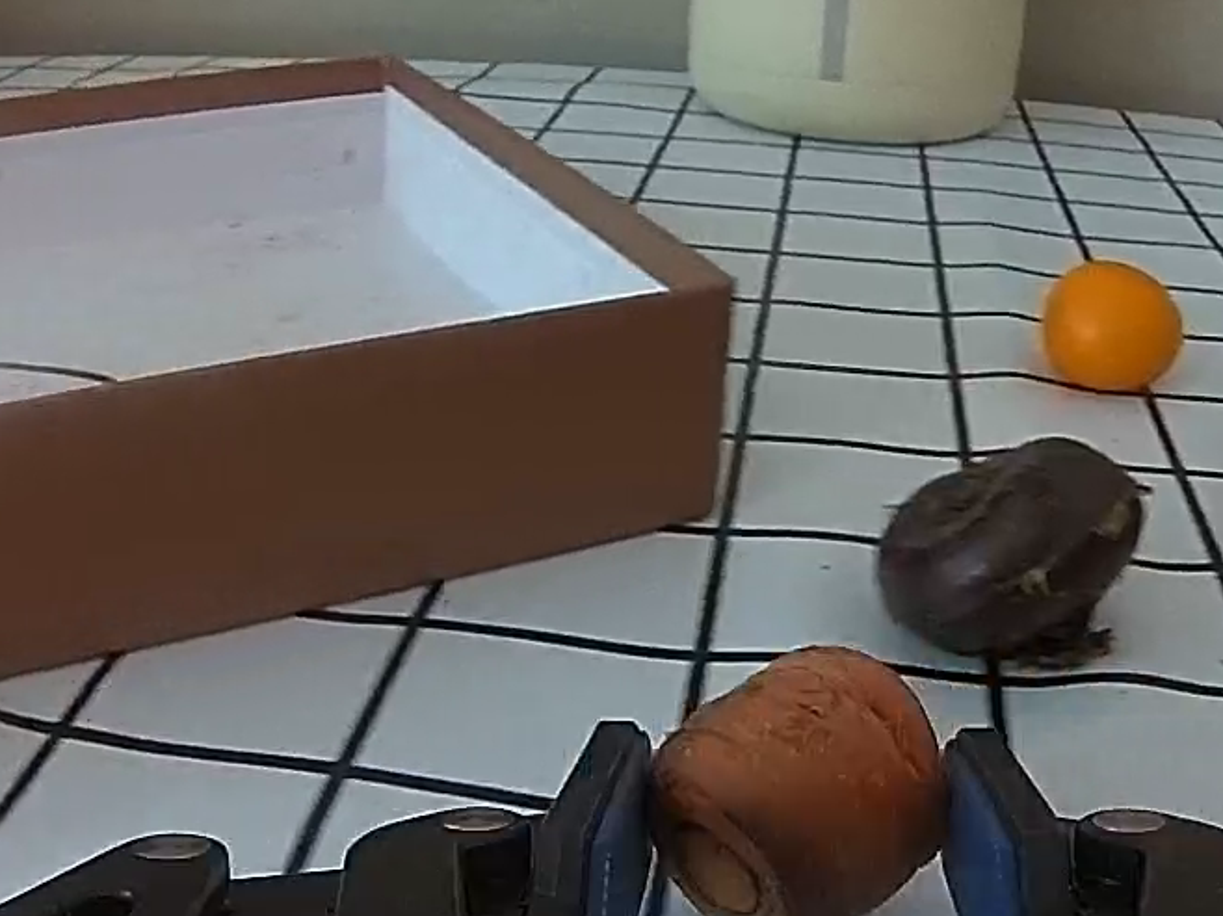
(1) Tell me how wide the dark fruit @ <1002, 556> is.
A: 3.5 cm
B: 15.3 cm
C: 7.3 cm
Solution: A: 3.5 cm
